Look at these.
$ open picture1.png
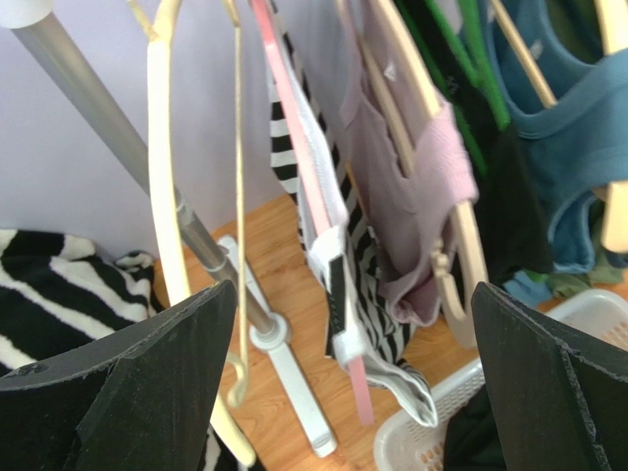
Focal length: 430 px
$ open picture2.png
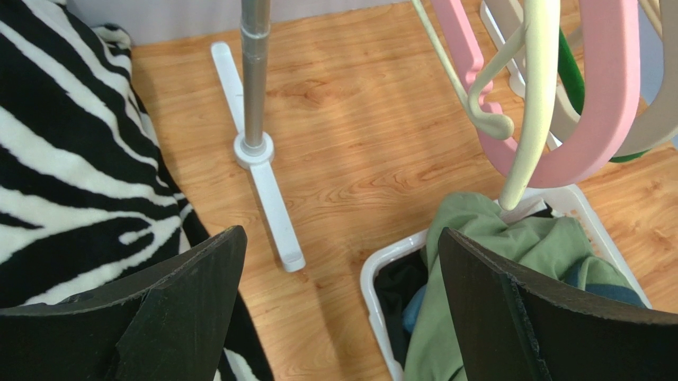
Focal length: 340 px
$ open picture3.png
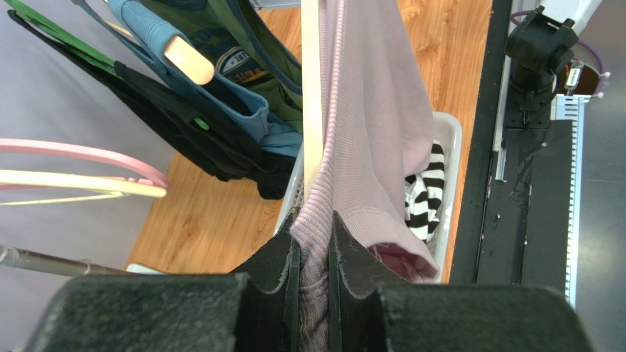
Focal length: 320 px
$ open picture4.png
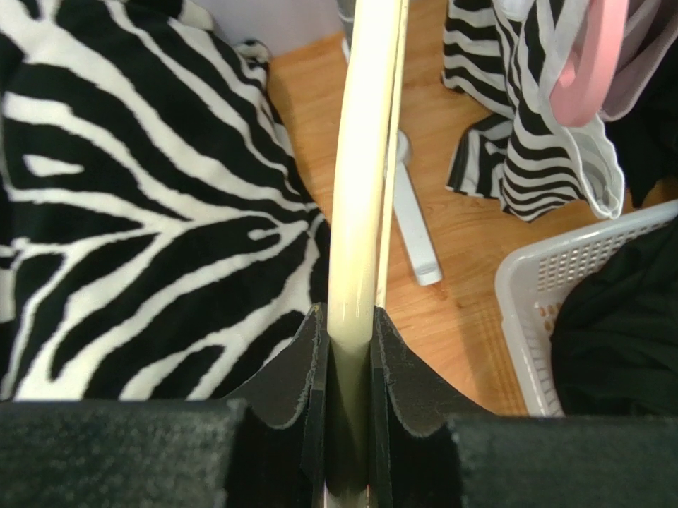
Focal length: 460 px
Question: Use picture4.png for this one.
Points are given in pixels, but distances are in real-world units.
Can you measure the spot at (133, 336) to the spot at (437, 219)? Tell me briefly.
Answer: Roughly 364 millimetres in a straight line.

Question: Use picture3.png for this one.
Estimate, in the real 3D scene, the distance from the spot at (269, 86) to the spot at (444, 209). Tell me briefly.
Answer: I get 433 millimetres.

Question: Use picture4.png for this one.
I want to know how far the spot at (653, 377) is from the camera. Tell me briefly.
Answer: Its depth is about 401 millimetres.

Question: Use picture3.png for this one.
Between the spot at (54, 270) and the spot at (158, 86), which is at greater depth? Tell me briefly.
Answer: The farther one is the spot at (54, 270).

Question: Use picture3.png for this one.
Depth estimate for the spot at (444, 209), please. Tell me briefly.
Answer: It's 462 millimetres away.

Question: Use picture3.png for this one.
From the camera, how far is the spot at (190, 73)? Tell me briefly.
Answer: About 324 millimetres.

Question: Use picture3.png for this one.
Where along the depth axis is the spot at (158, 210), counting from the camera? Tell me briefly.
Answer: I'd estimate 785 millimetres.

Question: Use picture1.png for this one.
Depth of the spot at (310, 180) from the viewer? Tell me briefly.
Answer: The camera is 209 millimetres from the spot at (310, 180).

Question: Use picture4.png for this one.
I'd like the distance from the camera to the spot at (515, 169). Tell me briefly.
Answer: 310 millimetres from the camera.

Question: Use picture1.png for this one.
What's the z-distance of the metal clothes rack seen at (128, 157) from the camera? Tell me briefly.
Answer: About 287 millimetres.

